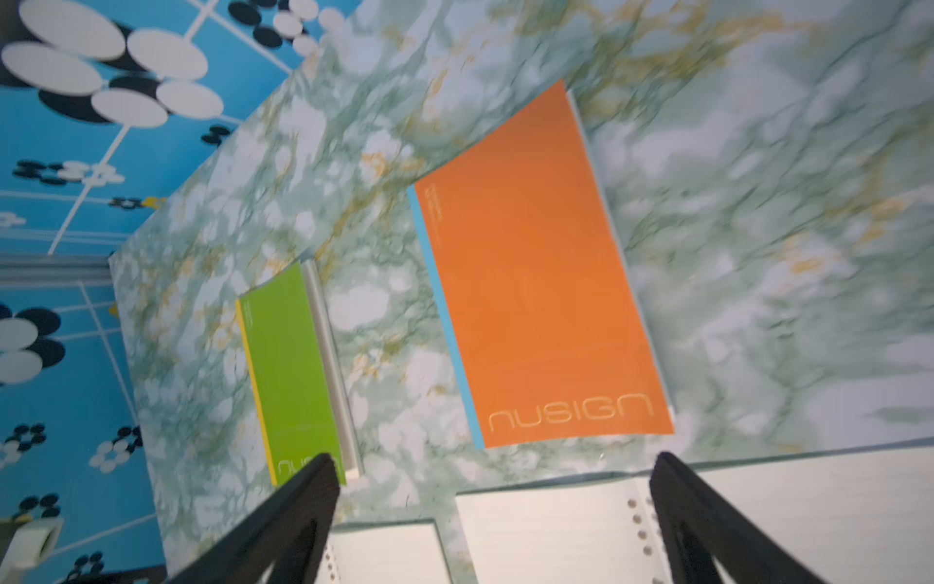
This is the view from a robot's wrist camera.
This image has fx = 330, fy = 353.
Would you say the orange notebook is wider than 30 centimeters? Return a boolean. false
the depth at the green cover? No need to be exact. about 35 centimeters
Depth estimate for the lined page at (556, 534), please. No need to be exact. about 23 centimeters
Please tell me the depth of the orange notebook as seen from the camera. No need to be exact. about 23 centimeters
